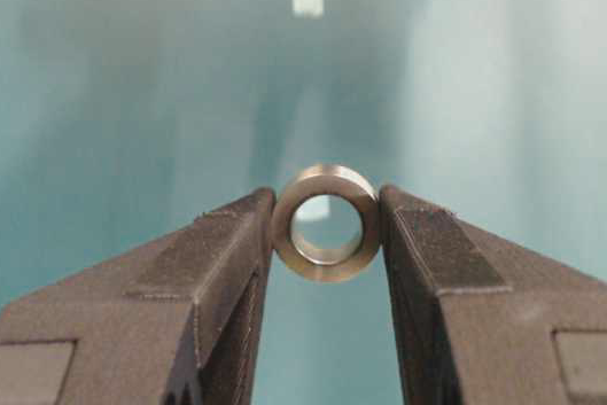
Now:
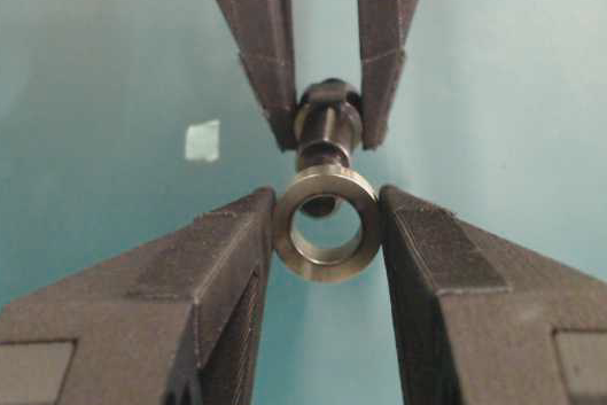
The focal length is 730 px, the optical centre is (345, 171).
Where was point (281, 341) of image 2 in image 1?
[382, 157]
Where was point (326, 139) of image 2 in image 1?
moved
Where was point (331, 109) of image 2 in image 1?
moved
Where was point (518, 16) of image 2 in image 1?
out of view
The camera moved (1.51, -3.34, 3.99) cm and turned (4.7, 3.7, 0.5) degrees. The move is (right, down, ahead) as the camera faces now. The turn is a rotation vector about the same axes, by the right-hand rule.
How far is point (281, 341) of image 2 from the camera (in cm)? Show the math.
In image 1: (382, 157)
Lens distortion: small
With the camera's turn undone = (382, 157) rotated by (-4.7, -3.7, -0.5) degrees = (335, 217)
Shift in y = 217 - 341 = -124 px
Pixels from centre = 217 - 171 = 46 px
Depth = (focal length * move down - pixels from centre * move ahead) / shift = (730 * (-3.34) - 46 * 3.99) / (-124) = (-2438.2 - 183.54) / (-124) = -2621.74 / (-124) = 21.1 cm
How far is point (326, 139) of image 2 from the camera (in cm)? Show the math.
In image 1: it moved, so can't triangulate
Depth by eye ~ 13.6 cm
